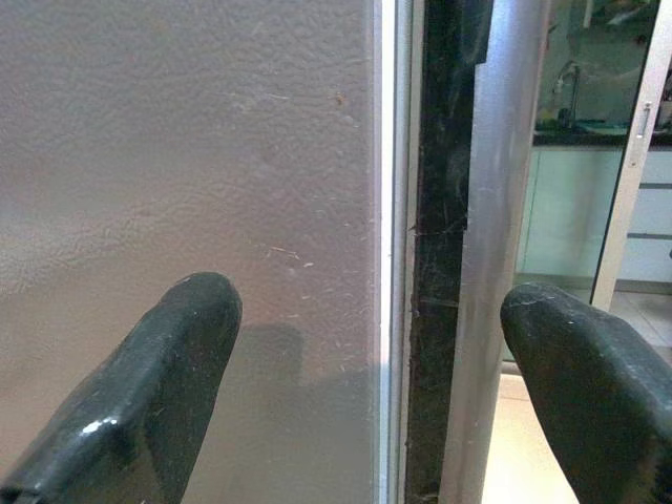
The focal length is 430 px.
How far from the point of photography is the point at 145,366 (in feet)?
0.204

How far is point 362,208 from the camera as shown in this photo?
118 mm

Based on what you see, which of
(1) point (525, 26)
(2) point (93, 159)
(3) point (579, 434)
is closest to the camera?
(3) point (579, 434)

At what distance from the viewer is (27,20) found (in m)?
0.116

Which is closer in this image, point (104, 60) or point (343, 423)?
point (104, 60)

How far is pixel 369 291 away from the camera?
0.127 metres

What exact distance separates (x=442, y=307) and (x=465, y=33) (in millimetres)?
69

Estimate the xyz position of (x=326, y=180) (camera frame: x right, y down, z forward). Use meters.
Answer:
(-0.004, -0.019, 0.116)

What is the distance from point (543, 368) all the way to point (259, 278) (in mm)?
83

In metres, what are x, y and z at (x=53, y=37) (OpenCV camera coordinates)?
(-0.079, -0.059, 0.117)

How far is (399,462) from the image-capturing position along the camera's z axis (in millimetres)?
156

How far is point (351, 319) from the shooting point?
0.434 feet

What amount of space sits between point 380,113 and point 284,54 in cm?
2.8

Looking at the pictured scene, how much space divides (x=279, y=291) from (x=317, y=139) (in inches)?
1.98

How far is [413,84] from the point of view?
0.334ft

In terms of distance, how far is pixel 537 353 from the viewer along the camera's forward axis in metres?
0.087

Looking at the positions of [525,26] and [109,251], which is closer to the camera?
[525,26]

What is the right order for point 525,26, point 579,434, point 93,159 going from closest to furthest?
point 579,434 < point 525,26 < point 93,159

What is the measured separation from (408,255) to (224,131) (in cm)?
6.0

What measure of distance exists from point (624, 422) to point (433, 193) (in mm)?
65

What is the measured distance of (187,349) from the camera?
7.0 centimetres

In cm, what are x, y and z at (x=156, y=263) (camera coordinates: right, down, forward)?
(-6.0, 0.4, 14.0)

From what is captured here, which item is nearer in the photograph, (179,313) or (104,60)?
(179,313)
